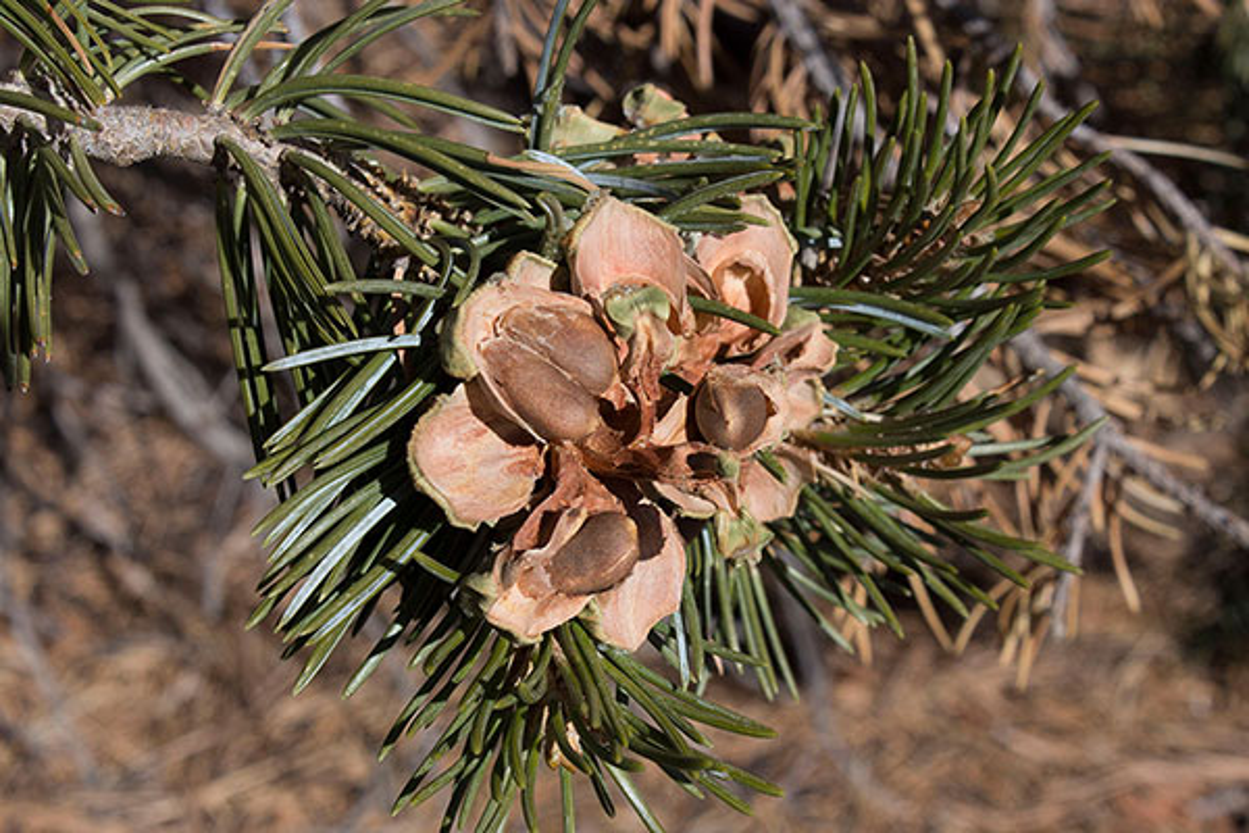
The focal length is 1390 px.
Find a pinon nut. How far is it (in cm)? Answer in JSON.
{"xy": [542, 392], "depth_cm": 13.8}
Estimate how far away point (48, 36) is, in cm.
14.0
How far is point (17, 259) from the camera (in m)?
0.154
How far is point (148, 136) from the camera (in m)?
0.149
